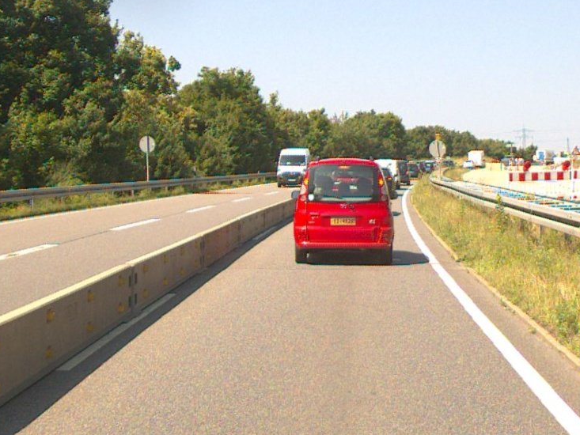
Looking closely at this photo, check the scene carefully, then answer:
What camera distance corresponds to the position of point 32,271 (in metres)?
19.0

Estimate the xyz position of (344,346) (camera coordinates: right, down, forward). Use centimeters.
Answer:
(48, 107, 1118)

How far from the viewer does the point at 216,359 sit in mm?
10498

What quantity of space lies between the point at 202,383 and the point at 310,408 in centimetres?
120

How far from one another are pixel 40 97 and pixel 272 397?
5712 centimetres

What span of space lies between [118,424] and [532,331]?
5377 millimetres

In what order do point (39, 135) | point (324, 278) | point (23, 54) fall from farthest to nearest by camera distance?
point (23, 54), point (39, 135), point (324, 278)

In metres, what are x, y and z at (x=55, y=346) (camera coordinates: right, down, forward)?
(-1.75, 0.92, 9.72)

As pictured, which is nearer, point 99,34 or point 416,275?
point 416,275

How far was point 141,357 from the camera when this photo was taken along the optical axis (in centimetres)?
1050

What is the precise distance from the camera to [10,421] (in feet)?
25.9

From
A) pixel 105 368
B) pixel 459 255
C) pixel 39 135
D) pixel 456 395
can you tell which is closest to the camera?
pixel 456 395

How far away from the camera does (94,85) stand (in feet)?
212

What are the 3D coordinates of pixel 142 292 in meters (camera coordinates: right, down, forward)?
(-1.56, 0.75, 13.63)

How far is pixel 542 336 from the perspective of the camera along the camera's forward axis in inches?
461

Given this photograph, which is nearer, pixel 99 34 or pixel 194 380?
pixel 194 380

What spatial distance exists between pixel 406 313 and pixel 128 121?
59807 millimetres

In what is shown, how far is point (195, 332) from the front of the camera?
39.6 ft

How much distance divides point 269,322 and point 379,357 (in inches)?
101

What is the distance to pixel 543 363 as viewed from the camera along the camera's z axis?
10.1 m

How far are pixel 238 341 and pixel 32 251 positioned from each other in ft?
42.3

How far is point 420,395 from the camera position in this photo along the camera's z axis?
8678 millimetres

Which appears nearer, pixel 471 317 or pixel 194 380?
pixel 194 380
